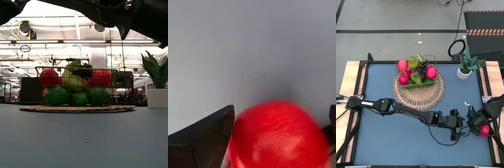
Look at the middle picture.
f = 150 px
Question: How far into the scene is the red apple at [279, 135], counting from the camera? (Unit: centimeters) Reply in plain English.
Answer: It's roughly 9.7 centimeters from the lens.

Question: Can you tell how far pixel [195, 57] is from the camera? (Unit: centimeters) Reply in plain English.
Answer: Approximately 14.3 centimeters.

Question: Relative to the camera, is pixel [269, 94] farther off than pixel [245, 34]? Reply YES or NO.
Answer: YES

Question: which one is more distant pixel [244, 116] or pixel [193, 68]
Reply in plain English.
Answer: It's pixel [193, 68].

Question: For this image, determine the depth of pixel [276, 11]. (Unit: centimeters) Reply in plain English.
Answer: 10.9 centimeters or so.

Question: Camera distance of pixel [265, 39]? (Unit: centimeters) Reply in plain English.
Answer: I'd estimate 12.1 centimeters.

